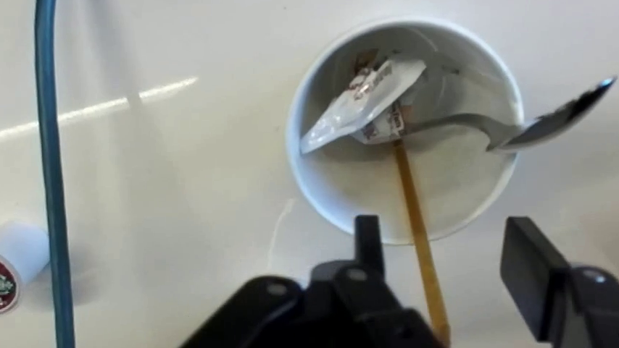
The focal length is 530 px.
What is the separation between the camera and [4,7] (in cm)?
31.2

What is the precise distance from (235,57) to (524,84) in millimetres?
166

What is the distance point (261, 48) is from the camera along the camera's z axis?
30.7 cm

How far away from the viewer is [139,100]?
0.324 meters

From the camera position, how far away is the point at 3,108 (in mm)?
335

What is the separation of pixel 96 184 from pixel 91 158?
1.7 cm

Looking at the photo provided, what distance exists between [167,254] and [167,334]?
0.221 ft

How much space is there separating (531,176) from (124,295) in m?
0.285

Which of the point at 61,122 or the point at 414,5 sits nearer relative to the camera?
the point at 414,5

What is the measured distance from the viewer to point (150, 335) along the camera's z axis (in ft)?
1.275

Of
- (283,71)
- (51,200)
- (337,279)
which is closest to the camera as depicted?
(337,279)

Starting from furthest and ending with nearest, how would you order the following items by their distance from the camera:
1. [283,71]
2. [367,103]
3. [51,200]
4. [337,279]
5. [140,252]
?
1. [140,252]
2. [283,71]
3. [51,200]
4. [367,103]
5. [337,279]

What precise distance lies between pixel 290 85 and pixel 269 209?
0.082m

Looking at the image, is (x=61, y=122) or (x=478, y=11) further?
(x=61, y=122)

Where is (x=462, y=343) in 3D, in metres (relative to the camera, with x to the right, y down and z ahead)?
(0.109, 0.121, 0.368)

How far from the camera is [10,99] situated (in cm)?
33.2

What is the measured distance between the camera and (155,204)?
1.146 feet

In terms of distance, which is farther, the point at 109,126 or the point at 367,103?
the point at 109,126

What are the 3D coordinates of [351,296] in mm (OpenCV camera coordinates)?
(9, 27, 115)

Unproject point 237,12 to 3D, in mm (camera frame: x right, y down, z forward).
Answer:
(-39, -89, 301)

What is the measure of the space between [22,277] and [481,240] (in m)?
0.281

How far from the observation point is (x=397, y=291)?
0.357 meters

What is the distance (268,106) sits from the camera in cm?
31.9
